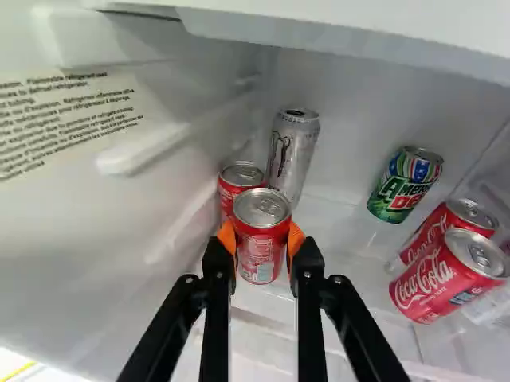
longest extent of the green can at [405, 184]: 12.7 centimeters.
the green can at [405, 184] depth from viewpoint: 28.6 centimeters.
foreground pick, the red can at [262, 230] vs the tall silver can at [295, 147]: The red can.
